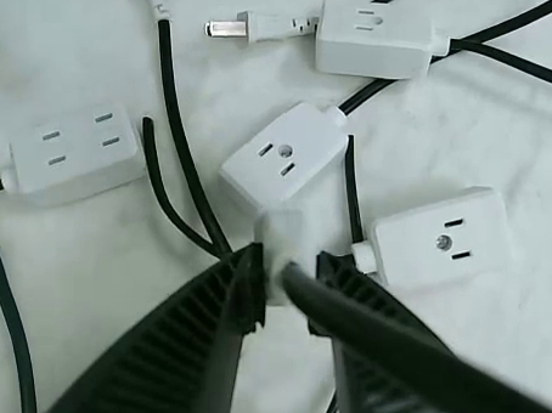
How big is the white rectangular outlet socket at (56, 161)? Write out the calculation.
Physical size ≈ 5.4 cm
Endpoints: (14, 175), (136, 136)
Apparent size = sqrt((136 - 14)^2 + (175 - 136)^2) = 128 px
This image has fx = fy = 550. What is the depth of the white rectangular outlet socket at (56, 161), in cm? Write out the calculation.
Depth = focal length * physical size / apparent size = 550 * 5.4 / 128 = 23.2 cm
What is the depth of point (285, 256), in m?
0.13
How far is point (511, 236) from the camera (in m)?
0.21
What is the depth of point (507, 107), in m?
0.24
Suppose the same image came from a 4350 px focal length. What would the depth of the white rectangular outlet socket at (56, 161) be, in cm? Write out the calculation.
Depth = focal length * physical size / apparent size = 4350 * 5.4 / 128 = 183.5 cm
